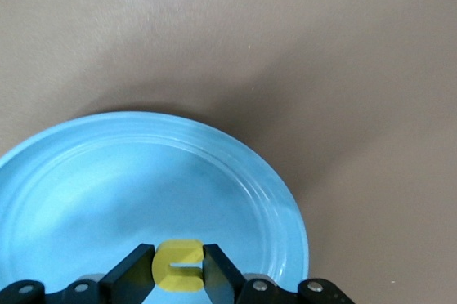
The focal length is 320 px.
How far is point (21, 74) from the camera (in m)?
0.17
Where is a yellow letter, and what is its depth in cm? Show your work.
Location: (163, 266)
Endpoints: (177, 239), (177, 292)
Span in pixels = 292 − 239 = 53 px
Actual span ≈ 2.3 cm
Depth = focal length × actual span / span in pixels = 320 × 2.3 / 53 = 13.9 cm
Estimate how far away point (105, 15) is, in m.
0.16
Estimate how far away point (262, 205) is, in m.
0.19
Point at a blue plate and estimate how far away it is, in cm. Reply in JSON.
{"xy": [32, 176], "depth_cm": 17.1}
